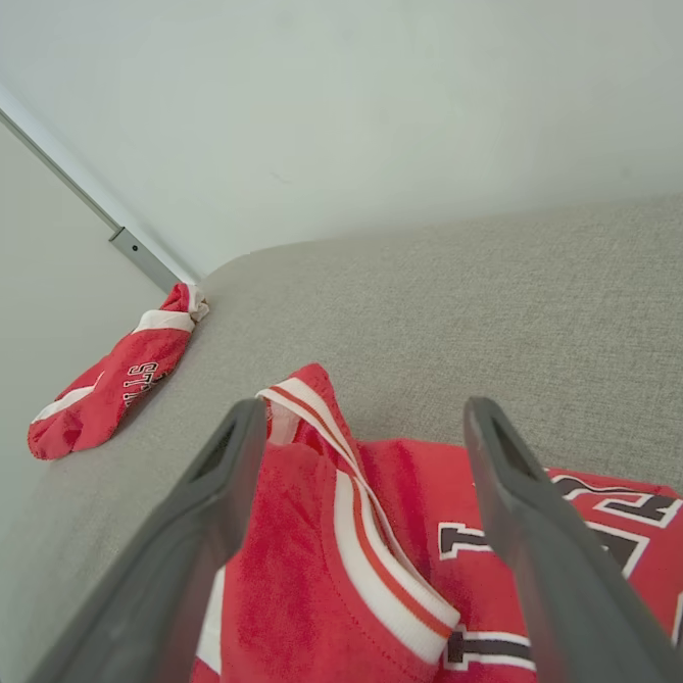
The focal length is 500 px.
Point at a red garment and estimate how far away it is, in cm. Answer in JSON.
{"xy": [75, 425], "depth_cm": 47.8}
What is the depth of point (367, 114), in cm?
52.9
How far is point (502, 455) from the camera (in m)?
0.090
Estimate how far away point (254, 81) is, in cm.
57.1
